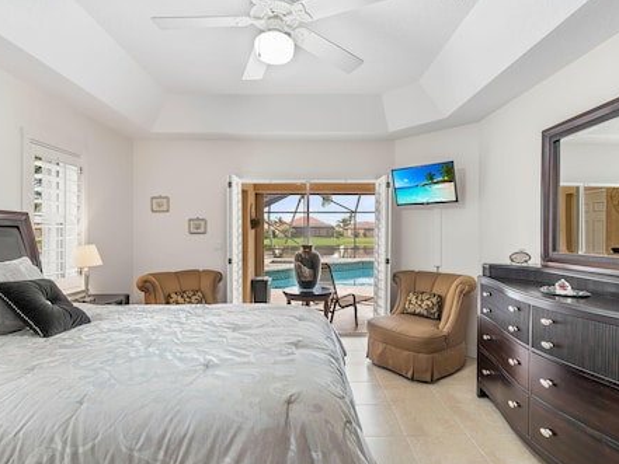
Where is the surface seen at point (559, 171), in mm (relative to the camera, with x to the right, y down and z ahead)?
(1858, -447, 2918)

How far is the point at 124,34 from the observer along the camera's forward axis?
3206 mm

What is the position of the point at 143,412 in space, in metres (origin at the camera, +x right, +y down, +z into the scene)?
(-0.48, 0.52, 1.15)

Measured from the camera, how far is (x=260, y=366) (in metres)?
1.47

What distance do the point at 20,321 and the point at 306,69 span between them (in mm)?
3002

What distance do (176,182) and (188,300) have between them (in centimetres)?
154

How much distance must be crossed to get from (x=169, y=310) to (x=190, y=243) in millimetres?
2675

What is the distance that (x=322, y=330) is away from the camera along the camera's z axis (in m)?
2.15

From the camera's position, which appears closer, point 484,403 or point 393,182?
point 484,403

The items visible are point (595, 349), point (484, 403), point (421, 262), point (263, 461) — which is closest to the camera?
point (263, 461)

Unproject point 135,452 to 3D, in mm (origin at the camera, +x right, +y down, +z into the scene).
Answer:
(-474, 603, 1087)

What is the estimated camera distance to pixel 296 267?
17.1 feet

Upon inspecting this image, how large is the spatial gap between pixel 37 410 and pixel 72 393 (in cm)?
10

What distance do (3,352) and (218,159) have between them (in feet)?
12.2

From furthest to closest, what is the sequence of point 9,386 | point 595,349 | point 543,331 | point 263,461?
point 543,331 > point 595,349 > point 9,386 > point 263,461

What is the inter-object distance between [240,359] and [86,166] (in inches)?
135

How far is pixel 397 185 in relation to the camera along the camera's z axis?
4815 mm

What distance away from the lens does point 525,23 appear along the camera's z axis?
2479mm

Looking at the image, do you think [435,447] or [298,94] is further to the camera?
[298,94]

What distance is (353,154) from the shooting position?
16.6 ft

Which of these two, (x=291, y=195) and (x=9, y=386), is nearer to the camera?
(x=9, y=386)

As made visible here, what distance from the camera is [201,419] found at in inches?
44.7

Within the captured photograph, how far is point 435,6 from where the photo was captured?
2718 millimetres
